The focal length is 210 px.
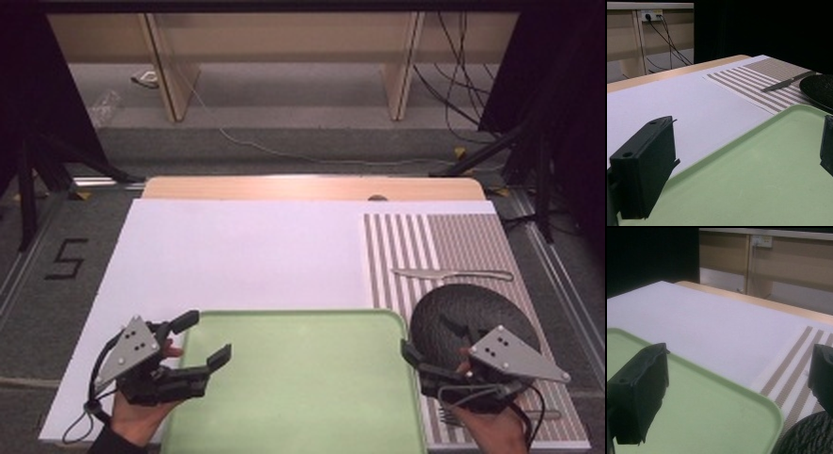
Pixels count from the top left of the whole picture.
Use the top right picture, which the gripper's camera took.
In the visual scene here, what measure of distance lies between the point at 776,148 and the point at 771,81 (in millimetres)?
264

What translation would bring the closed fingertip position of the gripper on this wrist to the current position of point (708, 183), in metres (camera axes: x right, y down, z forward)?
(-0.030, 0.075, 0.128)

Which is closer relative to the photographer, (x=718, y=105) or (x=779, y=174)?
(x=779, y=174)

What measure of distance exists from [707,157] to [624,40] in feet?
5.085

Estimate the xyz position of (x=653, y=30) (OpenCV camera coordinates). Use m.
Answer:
(-0.521, -0.651, 1.642)

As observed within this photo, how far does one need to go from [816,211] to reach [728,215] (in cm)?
9.5

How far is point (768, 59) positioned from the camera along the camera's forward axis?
675 mm

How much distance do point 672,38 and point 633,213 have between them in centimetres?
188.0

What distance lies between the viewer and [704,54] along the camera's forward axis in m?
1.428

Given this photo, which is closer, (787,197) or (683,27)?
(787,197)

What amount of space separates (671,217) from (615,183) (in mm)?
165

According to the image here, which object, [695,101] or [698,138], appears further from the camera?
[695,101]

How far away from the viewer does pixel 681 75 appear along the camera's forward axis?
0.523 metres

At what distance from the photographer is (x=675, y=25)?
1.745 m

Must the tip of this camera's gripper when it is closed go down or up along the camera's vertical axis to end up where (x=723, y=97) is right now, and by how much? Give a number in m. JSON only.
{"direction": "up", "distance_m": 0.040}

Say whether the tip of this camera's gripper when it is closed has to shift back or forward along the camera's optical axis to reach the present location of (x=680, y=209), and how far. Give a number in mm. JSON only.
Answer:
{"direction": "forward", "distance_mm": 98}

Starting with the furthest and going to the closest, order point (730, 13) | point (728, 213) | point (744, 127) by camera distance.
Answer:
point (730, 13) > point (744, 127) > point (728, 213)

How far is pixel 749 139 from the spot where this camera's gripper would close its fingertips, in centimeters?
20.2

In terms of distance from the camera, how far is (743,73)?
562mm

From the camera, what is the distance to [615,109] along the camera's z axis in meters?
0.373

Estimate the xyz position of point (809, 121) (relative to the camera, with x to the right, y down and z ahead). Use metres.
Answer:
(0.161, 0.016, 0.359)

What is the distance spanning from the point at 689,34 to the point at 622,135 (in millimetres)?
1728

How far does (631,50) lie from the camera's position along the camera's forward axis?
1.602m

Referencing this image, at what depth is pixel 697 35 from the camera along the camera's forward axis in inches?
55.77

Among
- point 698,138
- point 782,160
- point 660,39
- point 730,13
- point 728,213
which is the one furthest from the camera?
point 660,39

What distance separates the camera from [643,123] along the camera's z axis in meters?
0.341

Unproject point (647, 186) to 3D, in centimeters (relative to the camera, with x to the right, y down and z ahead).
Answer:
(-2.3, 2.4, 6.7)
